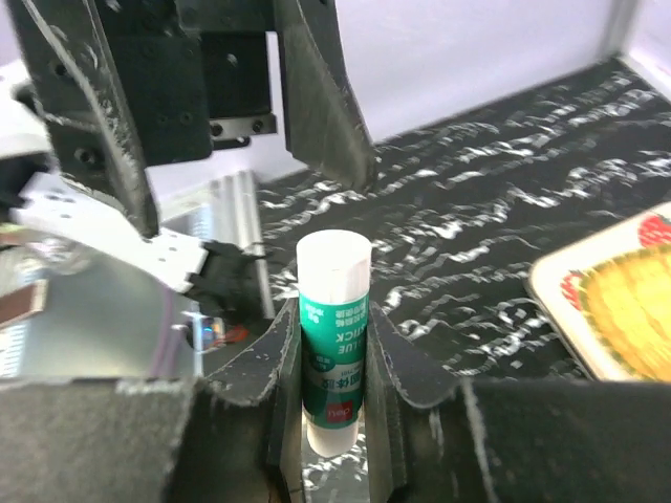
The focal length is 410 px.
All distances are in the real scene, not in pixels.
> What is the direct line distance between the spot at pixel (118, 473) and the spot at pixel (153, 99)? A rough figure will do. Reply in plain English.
166 millimetres
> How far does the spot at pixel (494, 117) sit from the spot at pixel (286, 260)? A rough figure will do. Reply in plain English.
Just about 447 millimetres.
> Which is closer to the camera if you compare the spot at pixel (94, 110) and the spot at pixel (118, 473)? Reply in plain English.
The spot at pixel (118, 473), I think.
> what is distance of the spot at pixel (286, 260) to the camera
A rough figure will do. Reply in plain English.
678 millimetres, roughly.
